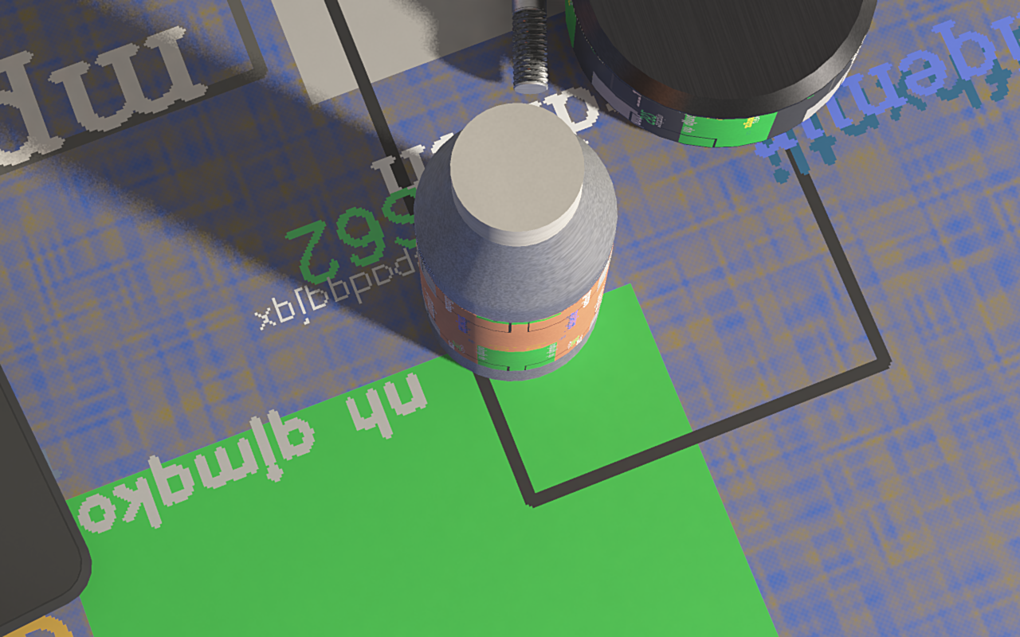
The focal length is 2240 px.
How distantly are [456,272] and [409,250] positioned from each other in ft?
0.322

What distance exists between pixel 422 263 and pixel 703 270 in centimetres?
10.7

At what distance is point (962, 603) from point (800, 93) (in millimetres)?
144

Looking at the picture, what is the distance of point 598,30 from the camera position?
604mm

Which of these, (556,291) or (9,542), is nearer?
(556,291)

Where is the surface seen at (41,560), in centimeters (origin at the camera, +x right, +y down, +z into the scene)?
(-12.5, 6.4, 59.7)

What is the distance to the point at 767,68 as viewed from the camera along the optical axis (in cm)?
60.1

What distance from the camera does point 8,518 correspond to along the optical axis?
59.9 cm

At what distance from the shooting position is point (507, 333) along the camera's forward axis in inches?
21.90

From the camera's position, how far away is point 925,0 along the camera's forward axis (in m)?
0.642

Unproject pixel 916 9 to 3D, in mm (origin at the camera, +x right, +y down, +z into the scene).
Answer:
(116, -89, 642)

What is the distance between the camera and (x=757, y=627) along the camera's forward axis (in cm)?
60.3

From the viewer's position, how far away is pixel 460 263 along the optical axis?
52.5cm

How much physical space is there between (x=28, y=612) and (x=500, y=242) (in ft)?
0.587

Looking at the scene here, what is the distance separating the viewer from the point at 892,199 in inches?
24.78

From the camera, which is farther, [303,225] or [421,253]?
[303,225]
